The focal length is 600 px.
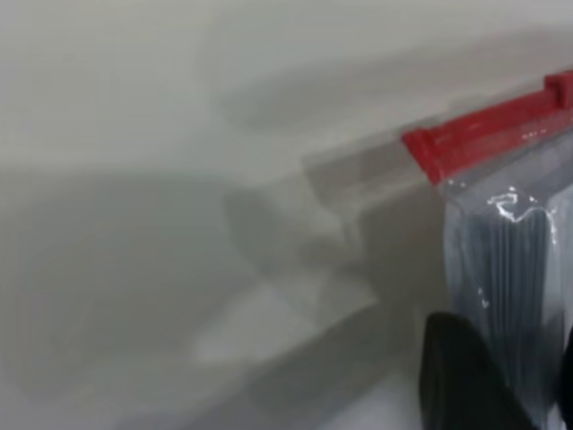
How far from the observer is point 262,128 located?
136 millimetres

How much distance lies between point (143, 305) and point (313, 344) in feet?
0.132

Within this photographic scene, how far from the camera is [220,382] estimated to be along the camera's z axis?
127mm

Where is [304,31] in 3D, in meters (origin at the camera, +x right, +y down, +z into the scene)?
(0.004, -0.044, 0.145)

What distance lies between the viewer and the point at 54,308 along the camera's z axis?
11.3cm

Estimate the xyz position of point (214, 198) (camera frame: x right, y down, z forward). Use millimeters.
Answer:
(-16, -4, 129)

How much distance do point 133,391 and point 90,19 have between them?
0.249 feet

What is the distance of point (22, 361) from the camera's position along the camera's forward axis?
0.360 feet

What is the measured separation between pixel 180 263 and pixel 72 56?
47 millimetres

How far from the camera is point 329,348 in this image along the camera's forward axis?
5.47 inches

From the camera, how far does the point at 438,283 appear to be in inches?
6.03

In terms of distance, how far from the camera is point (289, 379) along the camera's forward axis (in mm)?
134

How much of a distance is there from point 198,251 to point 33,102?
0.043m

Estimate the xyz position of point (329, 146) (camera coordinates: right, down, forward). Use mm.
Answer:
(10, -16, 143)

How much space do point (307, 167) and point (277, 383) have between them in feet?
0.164

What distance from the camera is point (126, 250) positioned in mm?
120

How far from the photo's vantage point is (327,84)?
5.77 inches

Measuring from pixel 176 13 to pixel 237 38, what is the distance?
14mm
